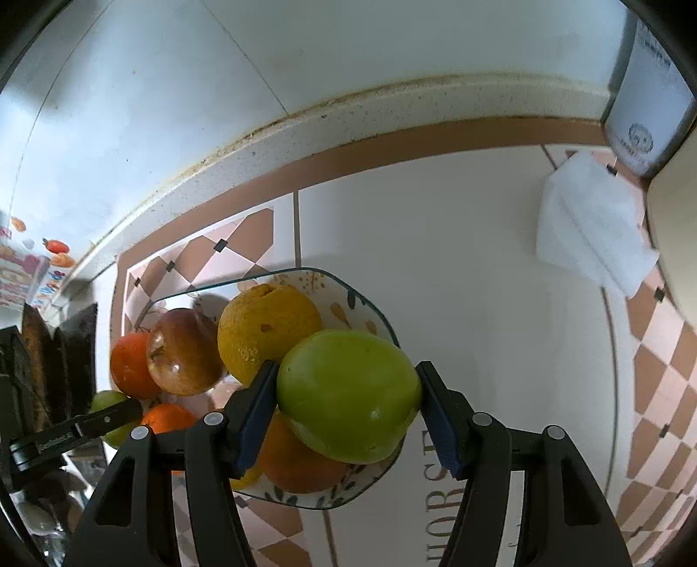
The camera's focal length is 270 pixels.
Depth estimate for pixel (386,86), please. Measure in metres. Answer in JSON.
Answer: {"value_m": 0.16}
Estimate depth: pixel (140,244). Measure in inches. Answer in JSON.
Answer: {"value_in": 12}
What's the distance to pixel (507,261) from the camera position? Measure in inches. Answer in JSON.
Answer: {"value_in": 6}
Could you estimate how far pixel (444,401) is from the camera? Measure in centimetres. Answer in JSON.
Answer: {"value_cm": 8}
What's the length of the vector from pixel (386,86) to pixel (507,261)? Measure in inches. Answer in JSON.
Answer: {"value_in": 6}
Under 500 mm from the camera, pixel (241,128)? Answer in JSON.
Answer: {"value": true}
